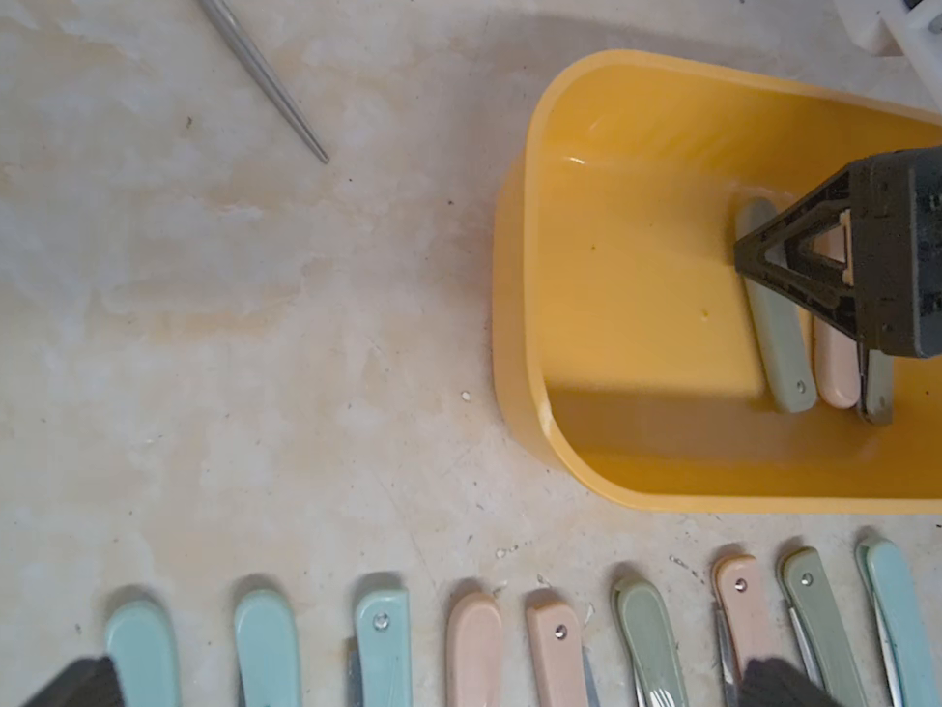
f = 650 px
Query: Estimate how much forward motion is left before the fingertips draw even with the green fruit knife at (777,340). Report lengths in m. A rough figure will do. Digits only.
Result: 0.21
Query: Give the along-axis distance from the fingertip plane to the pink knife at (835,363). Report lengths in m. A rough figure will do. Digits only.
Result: 0.21
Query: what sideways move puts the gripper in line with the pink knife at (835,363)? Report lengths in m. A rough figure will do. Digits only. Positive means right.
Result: 0.21
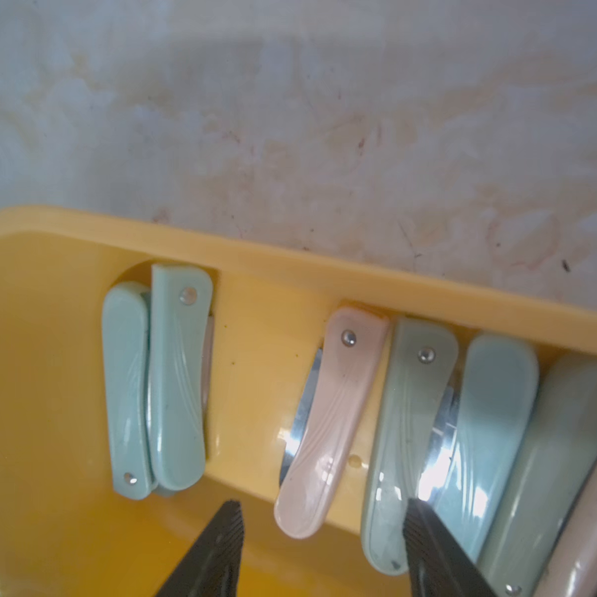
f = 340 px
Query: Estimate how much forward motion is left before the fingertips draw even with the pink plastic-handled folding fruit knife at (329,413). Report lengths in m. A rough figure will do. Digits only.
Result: 0.04
